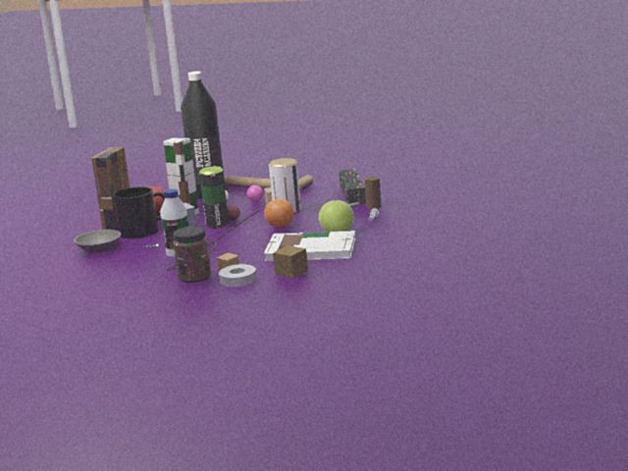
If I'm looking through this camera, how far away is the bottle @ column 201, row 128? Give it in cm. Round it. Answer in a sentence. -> In camera coordinates, the bottle @ column 201, row 128 has a depth of 254 centimeters.
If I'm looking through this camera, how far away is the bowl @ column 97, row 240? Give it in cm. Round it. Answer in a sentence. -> In camera coordinates, the bowl @ column 97, row 240 has a depth of 232 centimeters.
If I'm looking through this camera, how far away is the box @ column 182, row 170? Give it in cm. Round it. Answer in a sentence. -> In camera coordinates, the box @ column 182, row 170 has a depth of 242 centimeters.
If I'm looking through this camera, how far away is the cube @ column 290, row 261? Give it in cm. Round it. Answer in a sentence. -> In camera coordinates, the cube @ column 290, row 261 has a depth of 201 centimeters.
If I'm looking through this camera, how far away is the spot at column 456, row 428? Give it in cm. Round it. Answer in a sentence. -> In camera coordinates, the spot at column 456, row 428 has a depth of 142 centimeters.
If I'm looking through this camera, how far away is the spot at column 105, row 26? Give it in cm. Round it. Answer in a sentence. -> In camera coordinates, the spot at column 105, row 26 has a depth of 652 centimeters.
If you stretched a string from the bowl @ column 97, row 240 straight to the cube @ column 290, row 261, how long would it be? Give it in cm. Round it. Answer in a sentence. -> The straight-line distance between the bowl @ column 97, row 240 and the cube @ column 290, row 261 is 54 centimeters.
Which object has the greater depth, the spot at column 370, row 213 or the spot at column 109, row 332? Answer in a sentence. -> Between the spot at column 370, row 213 and the spot at column 109, row 332, the greater distance from the camera belongs to the spot at column 370, row 213.
